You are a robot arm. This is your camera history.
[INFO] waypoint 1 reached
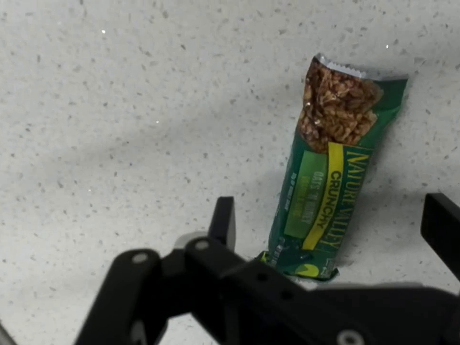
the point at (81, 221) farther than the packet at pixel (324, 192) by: 57mm.
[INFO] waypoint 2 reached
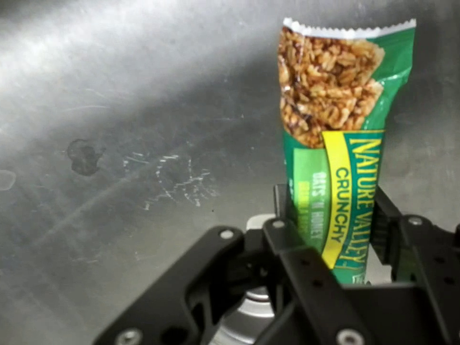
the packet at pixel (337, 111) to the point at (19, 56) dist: 177mm.
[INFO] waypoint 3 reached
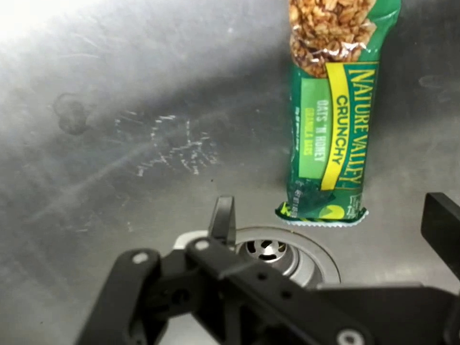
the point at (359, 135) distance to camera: 169mm.
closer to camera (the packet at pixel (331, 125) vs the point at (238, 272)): The point at (238, 272).
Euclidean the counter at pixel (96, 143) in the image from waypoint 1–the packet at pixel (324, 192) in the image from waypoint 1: 134mm.
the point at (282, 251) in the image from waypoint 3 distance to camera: 261mm.
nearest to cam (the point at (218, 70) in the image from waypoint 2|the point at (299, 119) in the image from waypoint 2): The point at (299, 119) in the image from waypoint 2.
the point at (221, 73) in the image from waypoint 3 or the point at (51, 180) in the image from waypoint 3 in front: The point at (221, 73) in the image from waypoint 3.
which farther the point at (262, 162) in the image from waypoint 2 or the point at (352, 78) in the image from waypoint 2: The point at (262, 162) in the image from waypoint 2.
